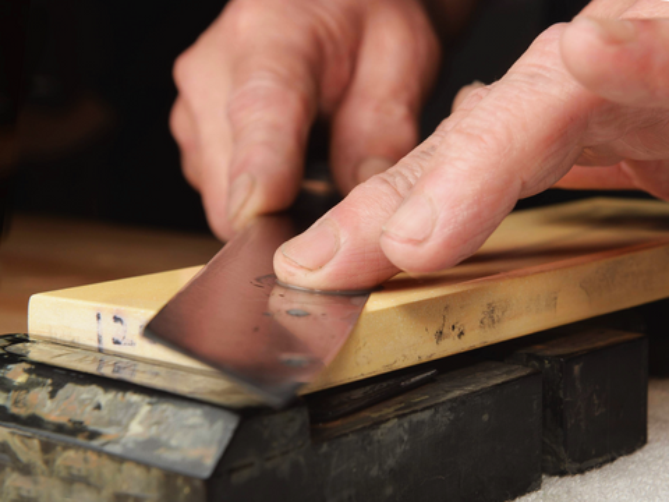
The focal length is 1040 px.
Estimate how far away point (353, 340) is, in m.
0.280
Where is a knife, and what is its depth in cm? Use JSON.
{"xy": [259, 310], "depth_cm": 28.8}
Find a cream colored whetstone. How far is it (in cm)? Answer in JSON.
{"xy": [112, 315], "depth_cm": 29.5}
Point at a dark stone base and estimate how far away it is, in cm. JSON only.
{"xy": [587, 393], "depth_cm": 33.0}
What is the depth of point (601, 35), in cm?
25.4
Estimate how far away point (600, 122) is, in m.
0.304
